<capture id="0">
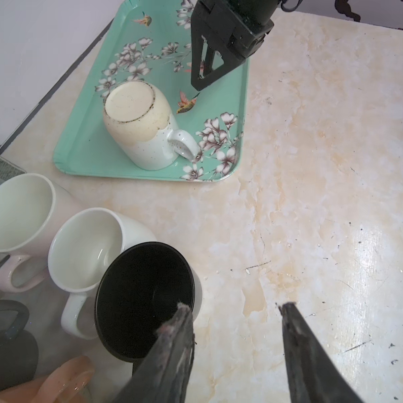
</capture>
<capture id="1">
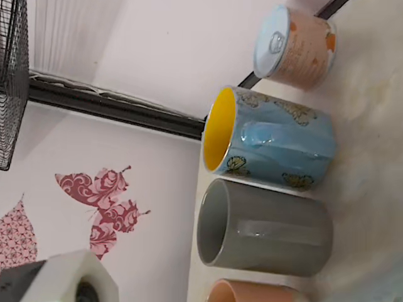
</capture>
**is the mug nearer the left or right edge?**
right

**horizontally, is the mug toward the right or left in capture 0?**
left

